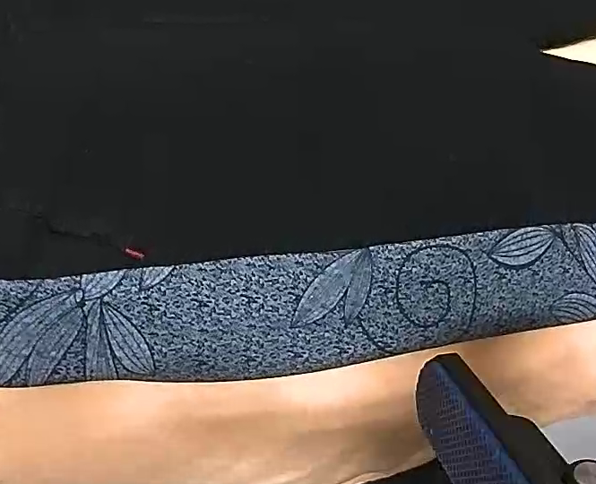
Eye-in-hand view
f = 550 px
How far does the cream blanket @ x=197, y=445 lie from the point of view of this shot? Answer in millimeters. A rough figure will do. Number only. 282
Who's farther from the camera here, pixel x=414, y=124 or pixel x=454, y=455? pixel x=414, y=124
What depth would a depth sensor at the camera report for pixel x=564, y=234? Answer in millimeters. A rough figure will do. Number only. 311
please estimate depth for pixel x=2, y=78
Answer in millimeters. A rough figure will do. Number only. 244
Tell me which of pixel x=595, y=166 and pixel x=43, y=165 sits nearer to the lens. pixel x=43, y=165
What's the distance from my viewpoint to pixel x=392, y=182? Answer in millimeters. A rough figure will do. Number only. 288
